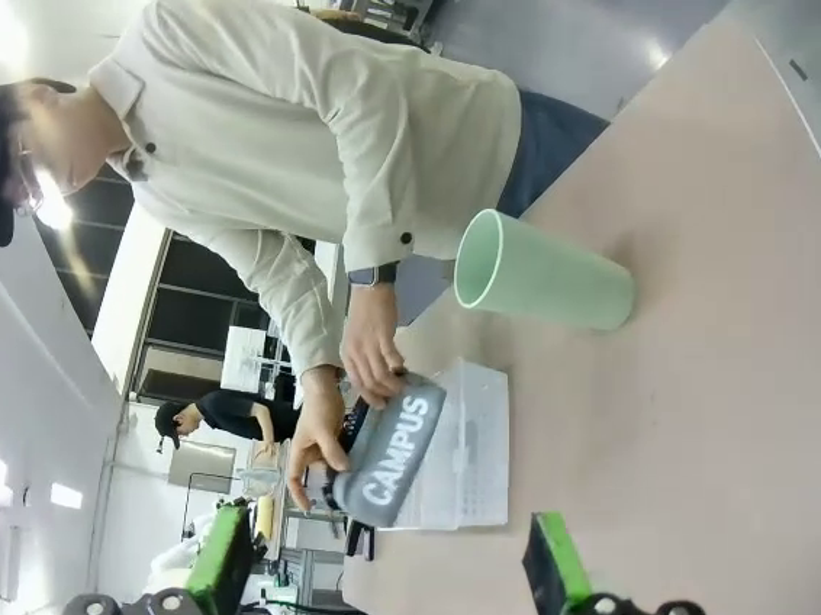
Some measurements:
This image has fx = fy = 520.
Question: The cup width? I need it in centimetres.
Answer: 7.3

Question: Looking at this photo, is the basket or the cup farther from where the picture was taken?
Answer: basket

